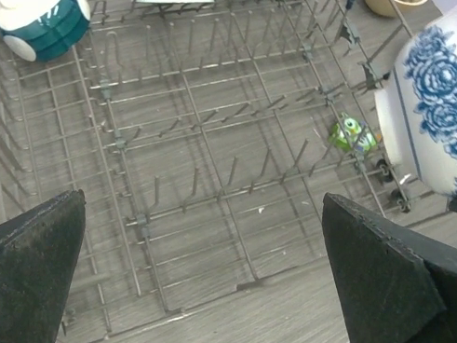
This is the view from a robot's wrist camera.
How far do the arm's fingertips sit from the blue-and-white bowl seen at [443, 112] in metres?
0.138
